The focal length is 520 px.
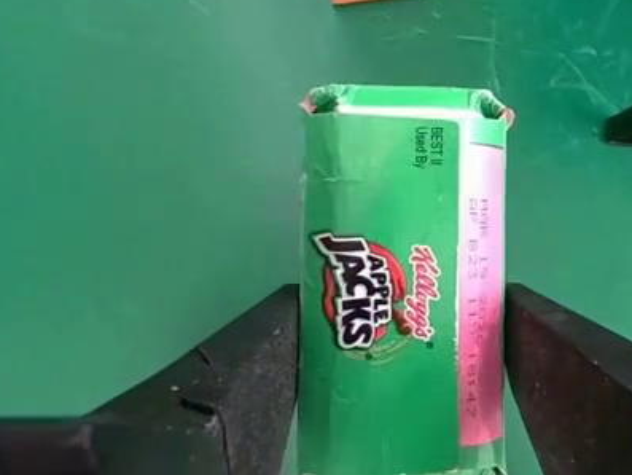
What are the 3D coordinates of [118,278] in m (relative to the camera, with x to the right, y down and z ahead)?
(-0.081, 0.017, 0.223)

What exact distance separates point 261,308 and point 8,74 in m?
0.20

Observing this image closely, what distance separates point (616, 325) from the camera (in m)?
0.21

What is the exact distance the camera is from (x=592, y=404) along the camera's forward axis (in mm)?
69

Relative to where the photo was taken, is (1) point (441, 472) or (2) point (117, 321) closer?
(1) point (441, 472)

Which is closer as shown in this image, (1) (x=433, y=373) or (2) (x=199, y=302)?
(1) (x=433, y=373)

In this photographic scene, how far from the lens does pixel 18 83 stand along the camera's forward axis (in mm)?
228

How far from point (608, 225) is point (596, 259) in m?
0.01

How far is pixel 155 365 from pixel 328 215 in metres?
0.15

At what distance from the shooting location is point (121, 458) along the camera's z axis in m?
0.04

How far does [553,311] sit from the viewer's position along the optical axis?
87mm

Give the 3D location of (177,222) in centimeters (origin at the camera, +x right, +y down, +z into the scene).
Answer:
(-5.7, -0.6, 22.1)

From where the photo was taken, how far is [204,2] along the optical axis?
221 mm

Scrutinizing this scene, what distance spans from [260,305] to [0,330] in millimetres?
181

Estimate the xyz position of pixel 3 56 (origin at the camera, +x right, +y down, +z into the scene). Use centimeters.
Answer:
(-13.1, -7.7, 22.8)

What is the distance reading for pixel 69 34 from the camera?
0.23 metres

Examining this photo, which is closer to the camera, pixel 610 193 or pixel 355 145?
pixel 355 145

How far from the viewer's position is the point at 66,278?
225mm

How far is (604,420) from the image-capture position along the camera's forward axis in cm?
6.7

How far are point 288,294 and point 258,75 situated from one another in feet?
0.48
